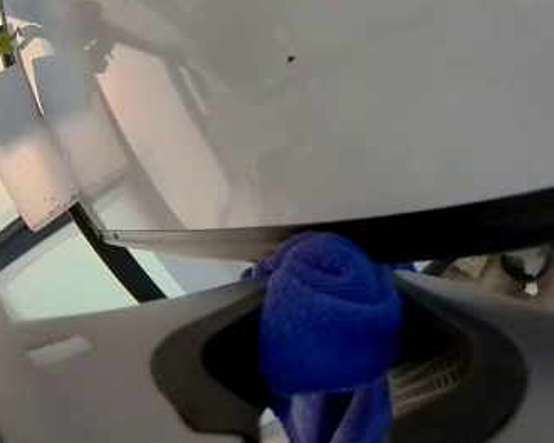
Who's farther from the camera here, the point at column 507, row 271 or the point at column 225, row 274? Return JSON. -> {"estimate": "point at column 507, row 271"}
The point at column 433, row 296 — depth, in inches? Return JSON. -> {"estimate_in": 3.0}
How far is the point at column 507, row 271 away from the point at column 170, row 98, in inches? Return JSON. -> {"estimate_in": 44.1}
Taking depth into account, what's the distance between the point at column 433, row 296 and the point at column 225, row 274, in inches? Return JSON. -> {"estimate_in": 21.4}
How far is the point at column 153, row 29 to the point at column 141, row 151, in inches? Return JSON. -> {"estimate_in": 2.8}
